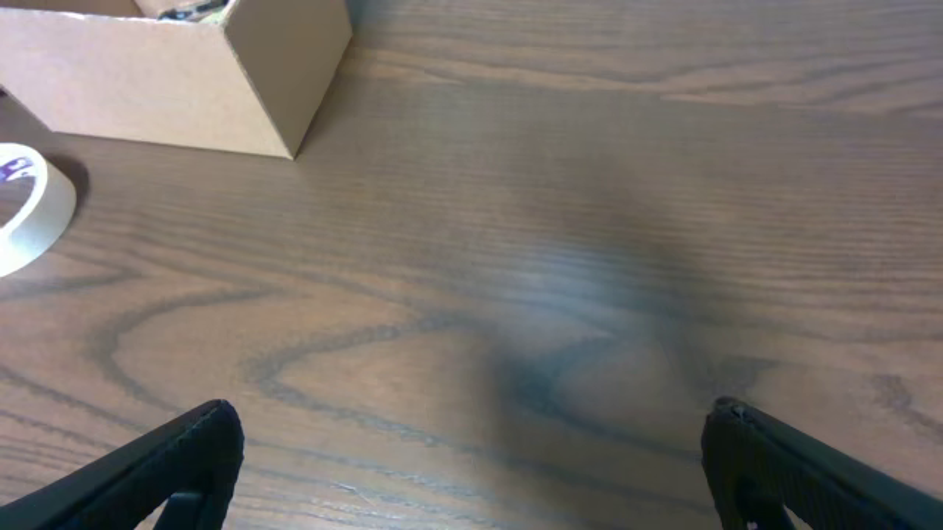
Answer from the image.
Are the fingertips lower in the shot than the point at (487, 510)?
No
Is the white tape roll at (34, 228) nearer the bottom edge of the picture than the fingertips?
No
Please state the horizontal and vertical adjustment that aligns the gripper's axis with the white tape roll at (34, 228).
26.2 centimetres to the left, 2.9 centimetres down
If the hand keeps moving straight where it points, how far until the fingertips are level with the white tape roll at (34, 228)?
About 19.5 centimetres
